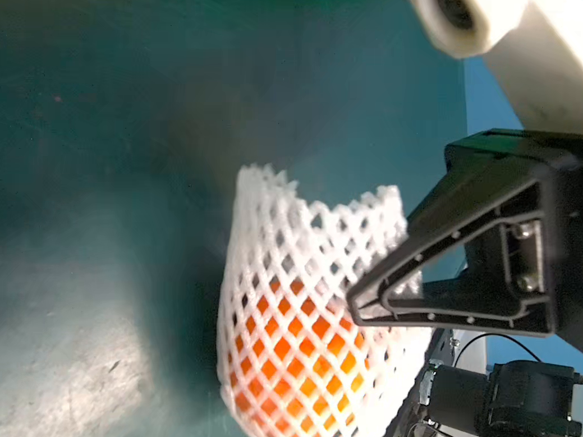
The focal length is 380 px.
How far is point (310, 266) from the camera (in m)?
0.15
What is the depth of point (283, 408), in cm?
15.6
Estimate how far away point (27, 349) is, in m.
0.13
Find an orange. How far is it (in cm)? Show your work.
Position in the image: (332, 395)
Edge pixels: (237, 340), (353, 403)
Size in the image = sqrt((353 - 237)^2 + (403 - 340)^2) = 132 px
Real size: about 5.4 cm
Depth = focal length * real size / size in the image = 380 * 5.4 / 132 = 15.5 cm
